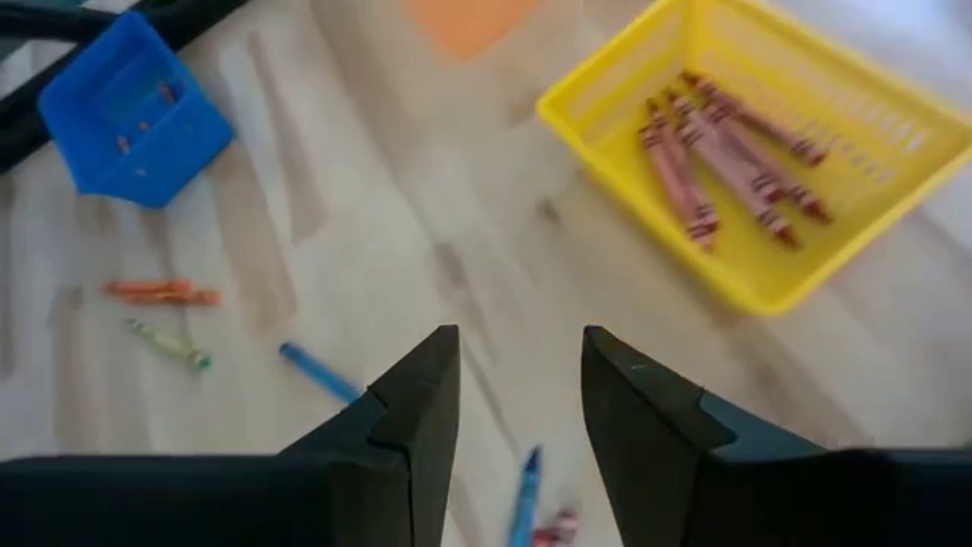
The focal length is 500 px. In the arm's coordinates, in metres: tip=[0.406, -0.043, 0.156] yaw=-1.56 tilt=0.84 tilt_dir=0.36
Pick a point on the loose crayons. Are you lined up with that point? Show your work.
Loose crayons: pixel (526, 499)
Going straight down, the gripper lands at: (615, 427)
Offset right in the picture ≈ -0.044 m
Offset up in the picture ≈ -0.033 m
Picture right, in the arm's axes = (cos(yaw), sin(yaw)) = (cos(-1.56), sin(-1.56)) = (0.011, -1.000)
Picture up, in the arm's axes = (-sin(yaw), cos(yaw)) = (1.000, 0.011)
Move = offset right × picture right + offset up × picture up = -0.044 × (0.011, -1.000) + (-0.033) × (1.000, 0.011) = (-0.033, 0.044) m
New position = tip + move = (0.406, -0.043) + (-0.033, 0.044) = (0.373, 0.001) m
Length of the move = √((-0.033)² + 0.044²) = 0.055 m
Lined up (within 0.02 m)? 0.055 ≥ 0.02, so no
